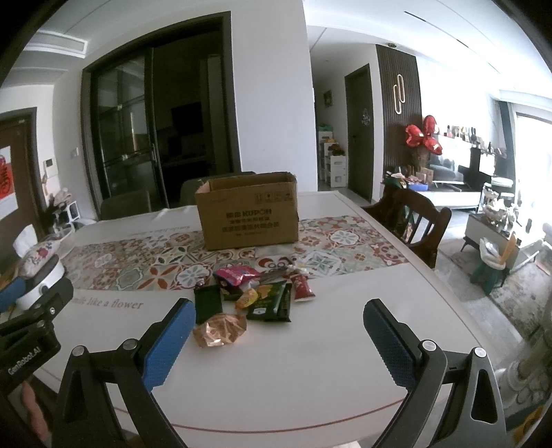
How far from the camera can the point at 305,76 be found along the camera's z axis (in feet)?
4.232

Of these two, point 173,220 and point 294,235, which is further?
point 173,220

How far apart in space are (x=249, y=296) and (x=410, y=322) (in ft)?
0.876

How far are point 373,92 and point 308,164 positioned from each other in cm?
176.1

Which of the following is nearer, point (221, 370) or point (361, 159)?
point (221, 370)

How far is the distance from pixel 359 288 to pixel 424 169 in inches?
108.38

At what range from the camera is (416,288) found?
335mm

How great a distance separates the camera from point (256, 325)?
302 mm

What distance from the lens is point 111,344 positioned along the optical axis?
246mm

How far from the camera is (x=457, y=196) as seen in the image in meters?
2.246

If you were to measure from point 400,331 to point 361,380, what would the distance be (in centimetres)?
19.6

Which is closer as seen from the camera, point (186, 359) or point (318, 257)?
point (186, 359)

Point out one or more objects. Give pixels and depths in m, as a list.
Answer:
- dark green packet [271,303]: 0.313 m
- black packet [207,303]: 0.339 m
- red packet [302,289]: 0.344 m
- open cardboard box [248,212]: 0.476 m
- copper foil packet [219,331]: 0.262 m
- pink packet [235,275]: 0.378 m

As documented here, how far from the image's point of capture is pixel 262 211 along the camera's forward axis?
0.477 metres

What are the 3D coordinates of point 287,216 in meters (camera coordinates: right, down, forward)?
(0.018, -0.048, 0.487)

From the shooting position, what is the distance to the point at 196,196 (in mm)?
448

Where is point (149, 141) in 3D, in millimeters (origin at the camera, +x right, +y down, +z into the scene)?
(-1131, -835, 1460)

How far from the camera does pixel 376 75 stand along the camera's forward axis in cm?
193.5
